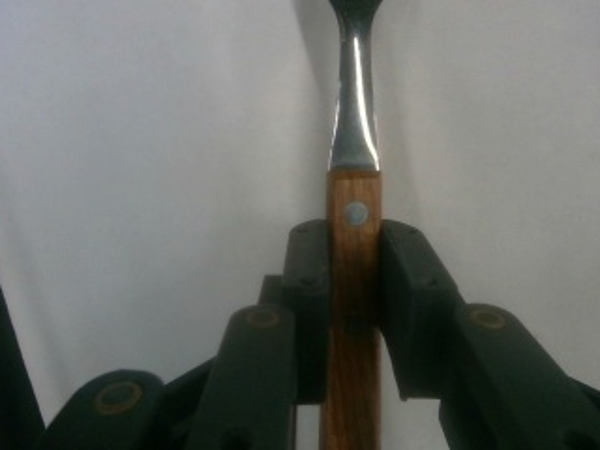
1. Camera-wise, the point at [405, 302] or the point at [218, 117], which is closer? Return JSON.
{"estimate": "point at [405, 302]"}
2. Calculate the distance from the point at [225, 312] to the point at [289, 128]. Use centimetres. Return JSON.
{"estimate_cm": 6.0}
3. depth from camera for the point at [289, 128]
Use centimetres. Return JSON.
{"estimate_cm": 12.6}
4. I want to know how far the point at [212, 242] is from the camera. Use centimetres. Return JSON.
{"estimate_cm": 12.7}
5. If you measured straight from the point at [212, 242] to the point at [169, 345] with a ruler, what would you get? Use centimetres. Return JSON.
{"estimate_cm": 3.5}
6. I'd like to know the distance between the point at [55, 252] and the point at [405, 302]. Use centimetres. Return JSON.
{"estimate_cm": 10.9}
